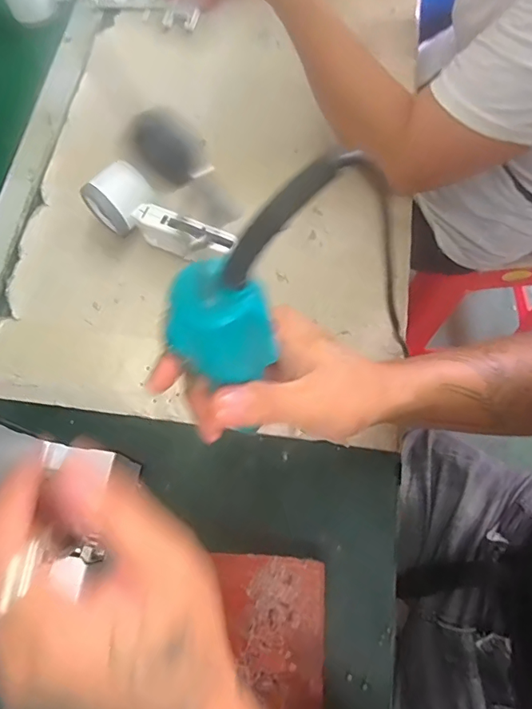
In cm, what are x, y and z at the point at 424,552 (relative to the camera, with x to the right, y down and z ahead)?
(17.8, 22.3, 52.9)

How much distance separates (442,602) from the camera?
521 mm

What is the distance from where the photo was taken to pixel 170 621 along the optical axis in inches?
7.87

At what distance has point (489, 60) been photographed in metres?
0.387

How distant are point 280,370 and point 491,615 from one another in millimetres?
403

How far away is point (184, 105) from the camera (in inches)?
21.99

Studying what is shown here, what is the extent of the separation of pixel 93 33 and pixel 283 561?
658mm

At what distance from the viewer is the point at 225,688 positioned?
0.223 metres

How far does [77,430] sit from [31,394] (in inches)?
2.30

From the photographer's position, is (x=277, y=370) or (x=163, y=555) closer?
(x=163, y=555)

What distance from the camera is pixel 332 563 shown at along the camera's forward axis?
384 mm

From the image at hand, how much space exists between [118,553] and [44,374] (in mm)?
291

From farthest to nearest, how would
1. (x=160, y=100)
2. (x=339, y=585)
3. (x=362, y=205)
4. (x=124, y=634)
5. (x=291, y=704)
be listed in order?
1. (x=160, y=100)
2. (x=362, y=205)
3. (x=339, y=585)
4. (x=291, y=704)
5. (x=124, y=634)

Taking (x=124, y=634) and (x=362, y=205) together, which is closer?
(x=124, y=634)

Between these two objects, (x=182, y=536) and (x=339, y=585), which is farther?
(x=339, y=585)

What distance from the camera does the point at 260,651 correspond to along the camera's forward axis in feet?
1.087

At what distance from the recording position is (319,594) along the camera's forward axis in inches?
13.49

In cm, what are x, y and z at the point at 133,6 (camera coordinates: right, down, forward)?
(-17.2, -45.4, 61.4)

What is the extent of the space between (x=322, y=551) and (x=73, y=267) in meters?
0.362

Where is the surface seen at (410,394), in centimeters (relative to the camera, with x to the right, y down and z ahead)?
(9.5, 2.6, 30.8)

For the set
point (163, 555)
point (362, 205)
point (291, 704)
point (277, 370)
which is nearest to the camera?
point (163, 555)

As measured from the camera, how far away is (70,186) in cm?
50.8

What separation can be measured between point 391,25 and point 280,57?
15.6 cm
